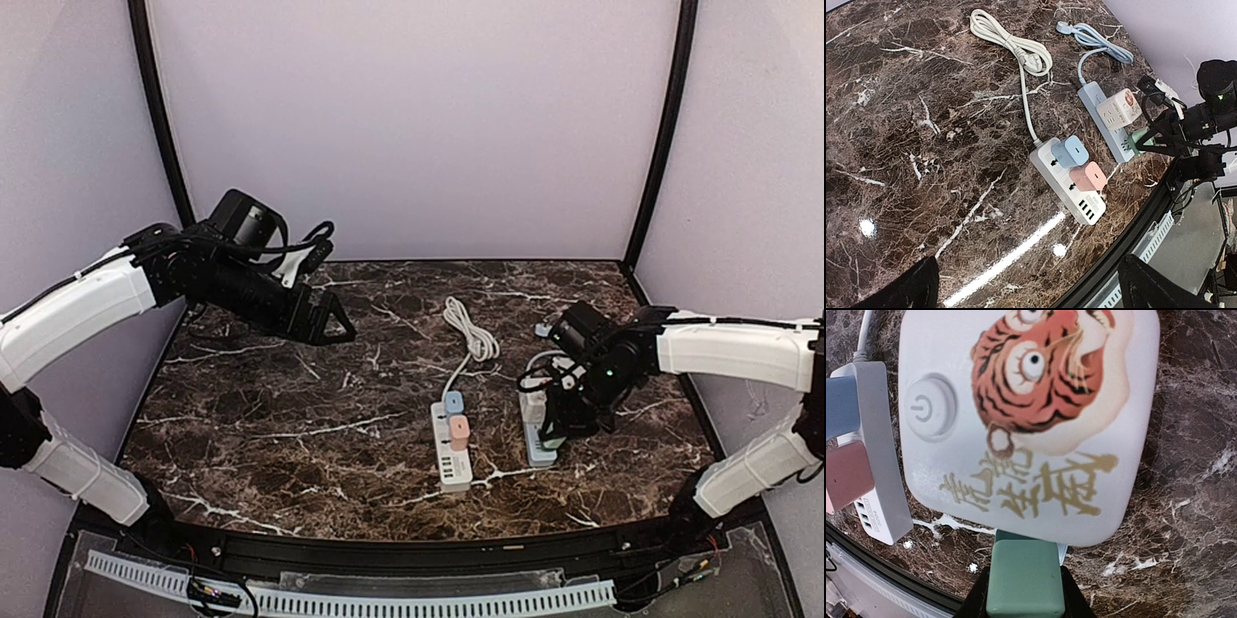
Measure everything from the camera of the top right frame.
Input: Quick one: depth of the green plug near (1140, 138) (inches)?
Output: About 14.3 in.
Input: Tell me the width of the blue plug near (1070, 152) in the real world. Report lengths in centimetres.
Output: About 4.6 cm.
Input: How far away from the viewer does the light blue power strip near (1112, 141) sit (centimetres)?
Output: About 41.0 cm.
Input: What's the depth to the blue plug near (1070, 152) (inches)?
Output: About 11.9 in.
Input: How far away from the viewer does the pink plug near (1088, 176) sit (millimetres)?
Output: About 307 mm.
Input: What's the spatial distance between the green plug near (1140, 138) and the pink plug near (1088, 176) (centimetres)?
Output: About 14.6 cm.
